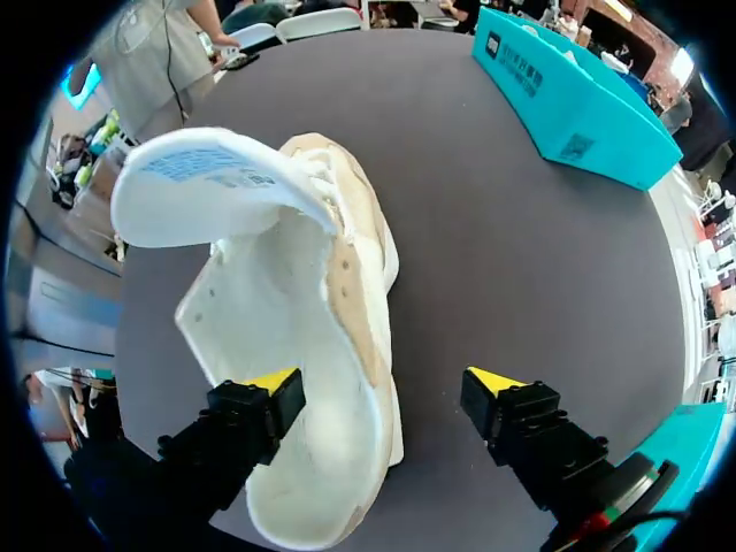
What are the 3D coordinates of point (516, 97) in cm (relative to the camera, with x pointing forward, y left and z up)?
(24.5, -20.2, 28.3)

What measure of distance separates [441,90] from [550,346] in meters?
0.37

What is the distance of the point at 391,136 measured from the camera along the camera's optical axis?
24.5cm

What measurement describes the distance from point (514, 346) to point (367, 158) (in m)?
0.23

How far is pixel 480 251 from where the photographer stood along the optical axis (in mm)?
203

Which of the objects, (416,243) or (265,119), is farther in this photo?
(265,119)

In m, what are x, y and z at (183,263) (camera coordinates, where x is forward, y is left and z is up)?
(0.212, 0.236, 0.022)

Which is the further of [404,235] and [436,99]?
[436,99]

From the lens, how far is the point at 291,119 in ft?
0.87

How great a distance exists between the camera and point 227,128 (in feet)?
0.91

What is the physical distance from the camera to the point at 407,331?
0.613ft

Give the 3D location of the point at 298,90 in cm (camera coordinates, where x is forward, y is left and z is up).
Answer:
(29.1, 14.3, 32.2)

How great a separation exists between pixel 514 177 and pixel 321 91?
1.023 ft

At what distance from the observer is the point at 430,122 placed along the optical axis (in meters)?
0.25

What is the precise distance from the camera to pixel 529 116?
23.5cm

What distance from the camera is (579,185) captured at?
0.23 m

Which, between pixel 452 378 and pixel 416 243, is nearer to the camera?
pixel 452 378

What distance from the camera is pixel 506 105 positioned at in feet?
0.88

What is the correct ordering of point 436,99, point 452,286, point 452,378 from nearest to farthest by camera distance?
point 452,378
point 452,286
point 436,99

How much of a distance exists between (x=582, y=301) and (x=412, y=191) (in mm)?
209

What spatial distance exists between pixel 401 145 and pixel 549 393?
0.865ft

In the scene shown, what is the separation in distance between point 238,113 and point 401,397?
1.584 ft

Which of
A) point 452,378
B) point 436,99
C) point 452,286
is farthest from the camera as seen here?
point 436,99
